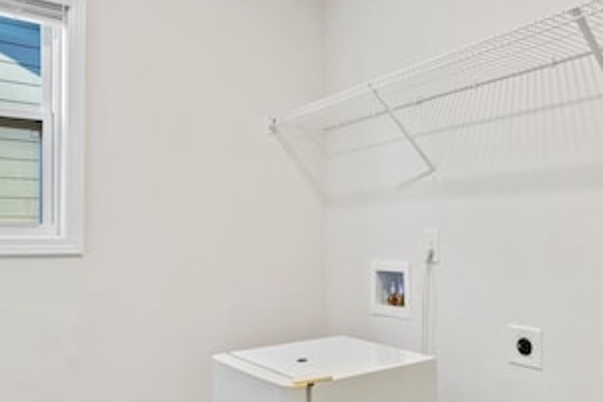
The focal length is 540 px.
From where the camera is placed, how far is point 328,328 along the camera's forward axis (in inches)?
106

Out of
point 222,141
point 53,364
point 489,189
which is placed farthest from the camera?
point 222,141

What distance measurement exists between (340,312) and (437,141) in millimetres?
1005

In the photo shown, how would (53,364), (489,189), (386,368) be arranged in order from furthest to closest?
(53,364), (489,189), (386,368)

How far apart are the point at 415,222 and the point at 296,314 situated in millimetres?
839

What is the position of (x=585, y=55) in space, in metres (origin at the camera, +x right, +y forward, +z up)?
(0.80, 1.47, 0.41)

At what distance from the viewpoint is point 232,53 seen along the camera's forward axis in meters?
2.60

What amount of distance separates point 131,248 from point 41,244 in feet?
1.02

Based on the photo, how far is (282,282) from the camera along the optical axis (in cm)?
263

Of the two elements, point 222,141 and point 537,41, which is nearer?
point 537,41

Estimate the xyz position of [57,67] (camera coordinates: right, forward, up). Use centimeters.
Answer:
(-91, 234, 50)

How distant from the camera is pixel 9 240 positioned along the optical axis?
2.14m

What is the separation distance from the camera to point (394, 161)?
228 centimetres

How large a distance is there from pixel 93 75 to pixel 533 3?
165 cm

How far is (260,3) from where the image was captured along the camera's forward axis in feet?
8.84

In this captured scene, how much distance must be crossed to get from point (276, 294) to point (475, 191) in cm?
114

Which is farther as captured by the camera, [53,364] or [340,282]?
[340,282]

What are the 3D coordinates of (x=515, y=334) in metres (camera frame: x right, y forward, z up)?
(0.71, 1.67, -0.44)

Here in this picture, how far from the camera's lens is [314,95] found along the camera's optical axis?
2800mm

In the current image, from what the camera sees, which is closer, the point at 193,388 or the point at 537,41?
the point at 537,41

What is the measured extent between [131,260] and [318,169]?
3.20 feet

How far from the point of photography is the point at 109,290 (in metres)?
2.28

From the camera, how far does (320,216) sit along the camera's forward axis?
2.77 metres
